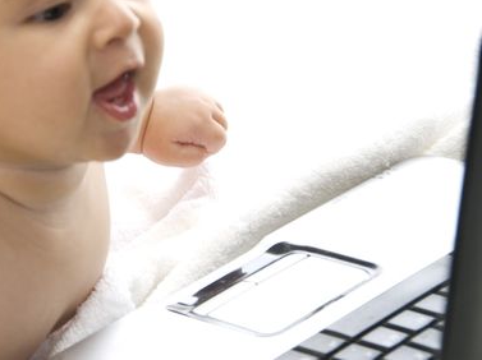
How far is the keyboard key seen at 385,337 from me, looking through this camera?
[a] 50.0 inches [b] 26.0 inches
[b]

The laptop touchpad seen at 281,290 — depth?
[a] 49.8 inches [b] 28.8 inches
[b]

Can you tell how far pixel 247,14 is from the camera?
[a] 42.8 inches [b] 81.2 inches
[a]

